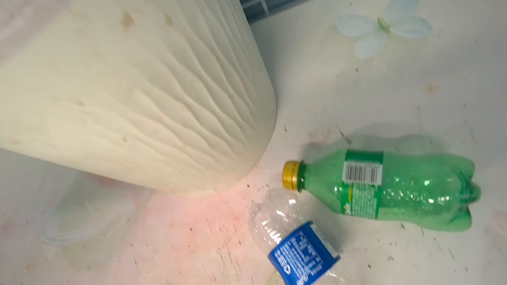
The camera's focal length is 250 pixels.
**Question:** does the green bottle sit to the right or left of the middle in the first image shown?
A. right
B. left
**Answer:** A.

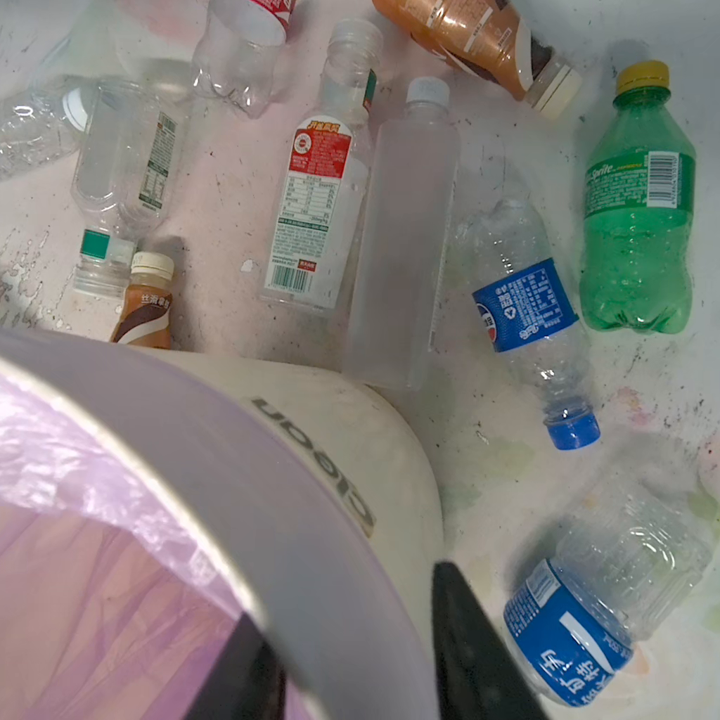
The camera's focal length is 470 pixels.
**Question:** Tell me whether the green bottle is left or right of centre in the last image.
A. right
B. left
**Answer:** A.

